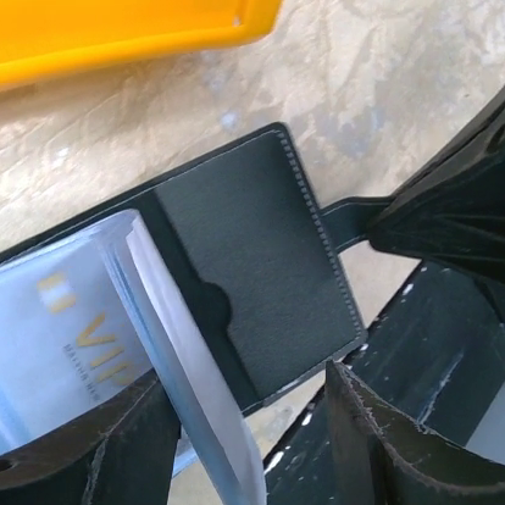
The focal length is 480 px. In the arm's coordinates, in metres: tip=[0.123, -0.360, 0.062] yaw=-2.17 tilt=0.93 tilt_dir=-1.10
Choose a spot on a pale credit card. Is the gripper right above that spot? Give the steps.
Pale credit card: pixel (33, 331)
Where the gripper would land: (200, 350)
Gap right in the picture ≈ -0.056 m
Gap up in the picture ≈ 0.011 m
Picture right, in the arm's axes = (cos(yaw), sin(yaw)) = (cos(-2.17), sin(-2.17)) = (-0.564, -0.826)
Picture up, in the arm's axes = (-sin(yaw), cos(yaw)) = (0.826, -0.564)
Move = gap right · picture right + gap up · picture up = -0.056 · (-0.564, -0.826) + 0.011 · (0.826, -0.564) = (0.041, 0.040) m
Goal = tip + move = (0.123, -0.360) + (0.041, 0.040) = (0.164, -0.320) m
Distance to move = √(0.041² + 0.040²) = 0.057 m
Lined up (within 0.02 m)? 0.057 ≥ 0.02, so no
